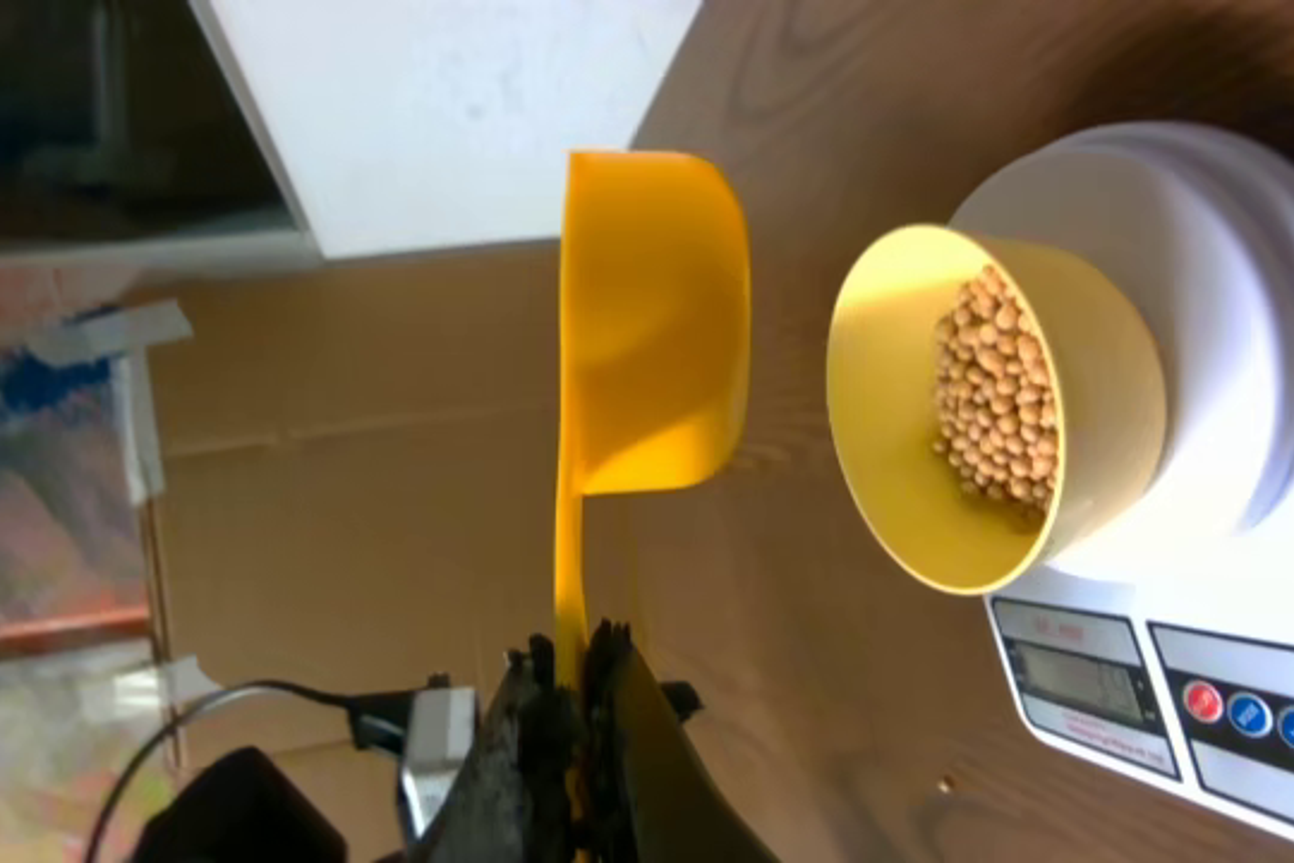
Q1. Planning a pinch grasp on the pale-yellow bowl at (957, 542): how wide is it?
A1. approx. 0.114 metres

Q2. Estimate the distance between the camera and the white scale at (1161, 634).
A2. approx. 0.247 metres

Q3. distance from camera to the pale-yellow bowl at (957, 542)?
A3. approx. 0.272 metres

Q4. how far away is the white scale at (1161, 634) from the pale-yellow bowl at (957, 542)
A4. approx. 0.064 metres

